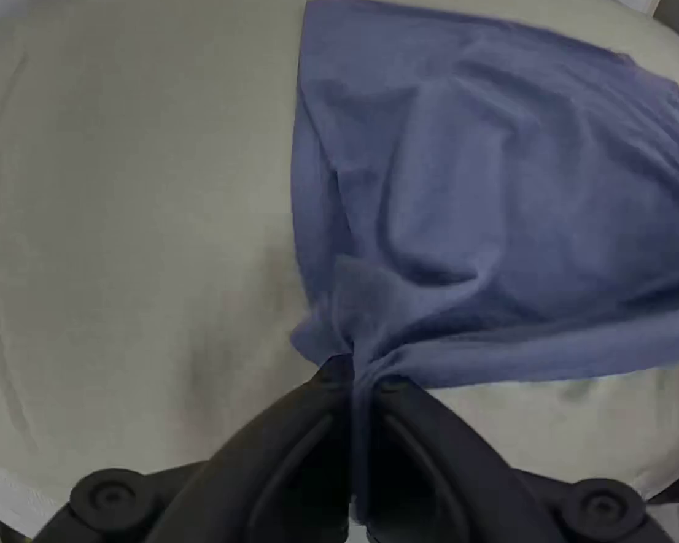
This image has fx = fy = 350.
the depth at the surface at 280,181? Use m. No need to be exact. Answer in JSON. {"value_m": 0.22}
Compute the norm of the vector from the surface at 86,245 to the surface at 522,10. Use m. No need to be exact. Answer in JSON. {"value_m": 0.67}
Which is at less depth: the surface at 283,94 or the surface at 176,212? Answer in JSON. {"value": "surface at 176,212"}
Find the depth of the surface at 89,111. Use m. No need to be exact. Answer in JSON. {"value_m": 0.24}
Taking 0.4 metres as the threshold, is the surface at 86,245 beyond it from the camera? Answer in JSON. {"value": false}
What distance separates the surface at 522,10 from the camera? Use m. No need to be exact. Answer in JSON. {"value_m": 0.41}
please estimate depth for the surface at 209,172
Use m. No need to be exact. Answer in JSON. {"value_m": 0.22}
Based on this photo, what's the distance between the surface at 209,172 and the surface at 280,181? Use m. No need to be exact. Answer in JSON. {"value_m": 0.05}
